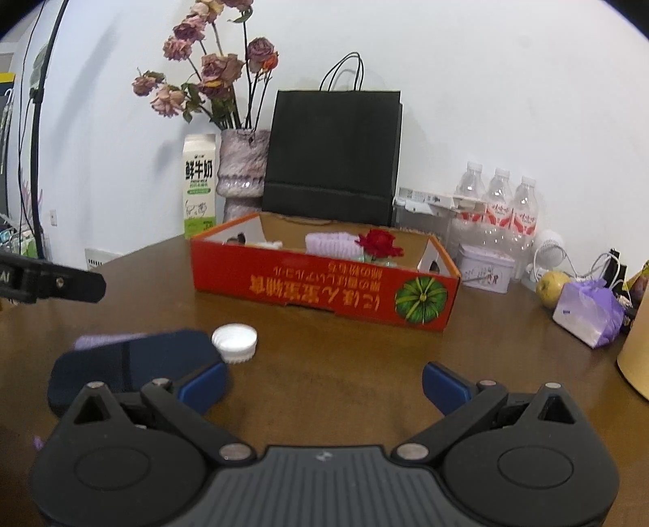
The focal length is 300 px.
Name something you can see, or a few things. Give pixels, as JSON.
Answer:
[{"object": "sock", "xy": [101, 341]}]

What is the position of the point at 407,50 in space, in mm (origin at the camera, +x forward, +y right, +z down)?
(472, 175, -520)

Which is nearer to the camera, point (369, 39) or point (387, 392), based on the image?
point (387, 392)

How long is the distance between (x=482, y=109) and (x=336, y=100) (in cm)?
30.7

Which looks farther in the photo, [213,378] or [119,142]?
[119,142]

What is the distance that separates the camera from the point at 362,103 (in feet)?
1.496

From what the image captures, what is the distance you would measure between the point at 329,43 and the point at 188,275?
1.924ft

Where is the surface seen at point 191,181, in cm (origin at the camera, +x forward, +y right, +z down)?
(55.0, -27.8, -22.9)

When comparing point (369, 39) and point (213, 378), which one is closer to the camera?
point (213, 378)

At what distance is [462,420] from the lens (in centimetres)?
6.6

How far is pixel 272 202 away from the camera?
573 millimetres

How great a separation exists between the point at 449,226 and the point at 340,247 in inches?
8.21

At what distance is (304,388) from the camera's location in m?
0.230

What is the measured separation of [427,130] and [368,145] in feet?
0.544

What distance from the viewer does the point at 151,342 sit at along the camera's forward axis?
18.8 centimetres

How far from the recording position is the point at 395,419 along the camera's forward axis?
0.672 feet

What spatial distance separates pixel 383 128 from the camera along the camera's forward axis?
457 millimetres

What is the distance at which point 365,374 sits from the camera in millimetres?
253
